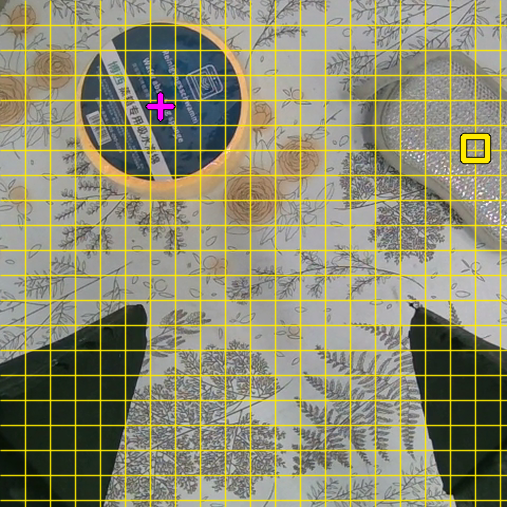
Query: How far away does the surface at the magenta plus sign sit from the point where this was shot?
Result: The surface at the magenta plus sign sits about 0.269 m away.
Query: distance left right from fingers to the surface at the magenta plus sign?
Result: Probably 0.070 m left.
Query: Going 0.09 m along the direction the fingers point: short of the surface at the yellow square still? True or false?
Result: true
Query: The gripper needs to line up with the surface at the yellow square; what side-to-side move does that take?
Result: 0.129 m right.
